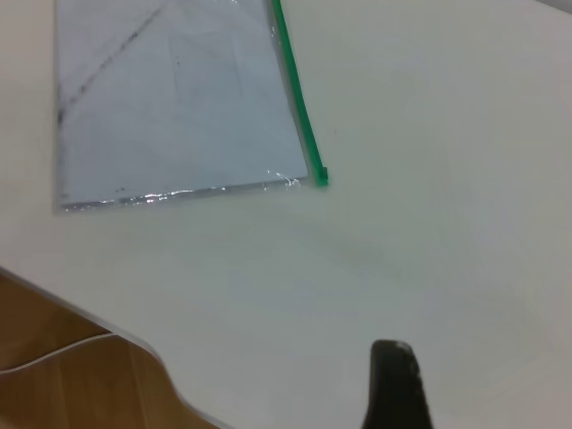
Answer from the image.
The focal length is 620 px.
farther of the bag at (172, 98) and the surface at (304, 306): The bag at (172, 98)
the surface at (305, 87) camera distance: 63 centimeters
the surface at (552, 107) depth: 64 centimeters
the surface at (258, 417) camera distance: 45 centimeters
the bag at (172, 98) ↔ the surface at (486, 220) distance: 32 centimeters
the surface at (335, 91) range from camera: 63 centimeters
